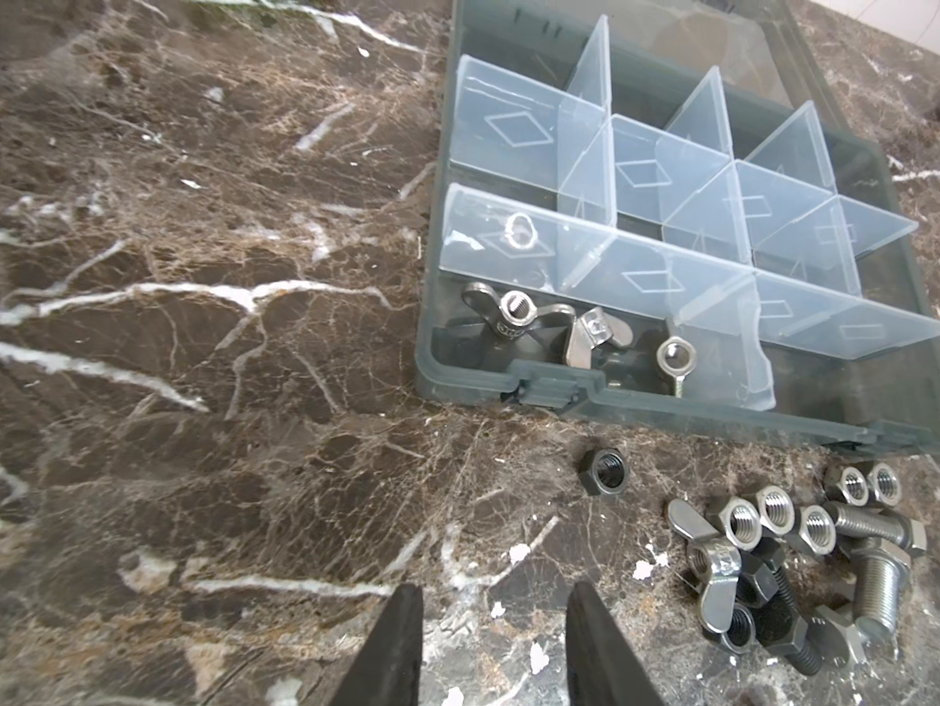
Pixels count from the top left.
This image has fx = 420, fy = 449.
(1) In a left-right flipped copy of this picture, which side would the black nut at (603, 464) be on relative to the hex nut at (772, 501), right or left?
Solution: right
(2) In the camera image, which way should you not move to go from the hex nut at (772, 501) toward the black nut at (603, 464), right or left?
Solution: right
